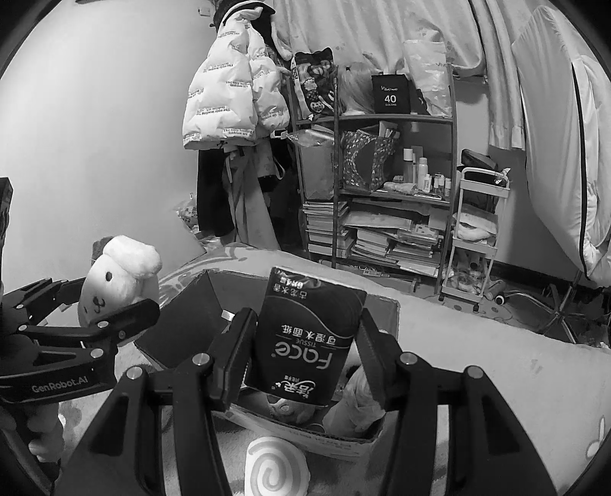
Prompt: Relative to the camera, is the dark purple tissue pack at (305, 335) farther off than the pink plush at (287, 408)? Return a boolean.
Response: False

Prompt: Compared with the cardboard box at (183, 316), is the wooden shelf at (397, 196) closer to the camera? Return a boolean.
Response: False

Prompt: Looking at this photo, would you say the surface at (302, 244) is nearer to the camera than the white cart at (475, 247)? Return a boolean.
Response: False

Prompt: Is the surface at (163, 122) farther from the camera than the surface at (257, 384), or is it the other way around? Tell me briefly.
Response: I'd go with the surface at (163, 122).

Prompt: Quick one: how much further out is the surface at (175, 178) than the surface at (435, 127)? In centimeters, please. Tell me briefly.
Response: Roughly 25 centimeters farther from the camera.

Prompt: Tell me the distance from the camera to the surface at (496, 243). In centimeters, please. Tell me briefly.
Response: Looks like 67 centimeters.

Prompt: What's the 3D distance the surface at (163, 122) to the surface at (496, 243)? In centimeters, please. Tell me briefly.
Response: Around 167 centimeters, point to point.

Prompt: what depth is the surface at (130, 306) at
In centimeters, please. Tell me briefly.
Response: It's 11 centimeters away.

